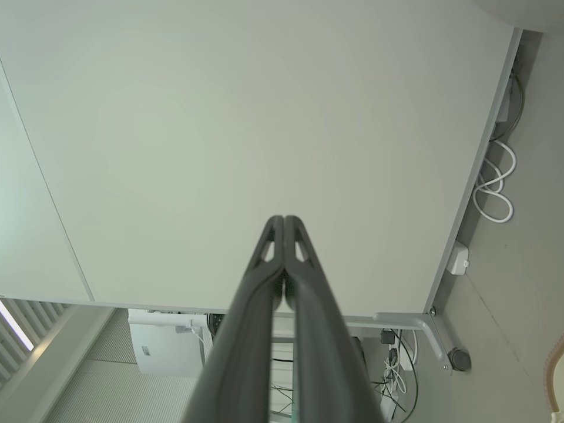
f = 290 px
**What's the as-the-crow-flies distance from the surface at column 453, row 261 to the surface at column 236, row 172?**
70.4 centimeters.

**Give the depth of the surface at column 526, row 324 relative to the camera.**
61.3 centimeters.

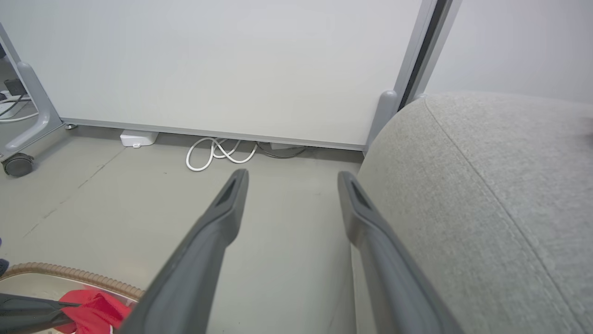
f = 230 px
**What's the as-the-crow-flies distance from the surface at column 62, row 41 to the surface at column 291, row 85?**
56.4 centimeters.

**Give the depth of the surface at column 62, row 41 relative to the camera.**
51.4 centimeters.

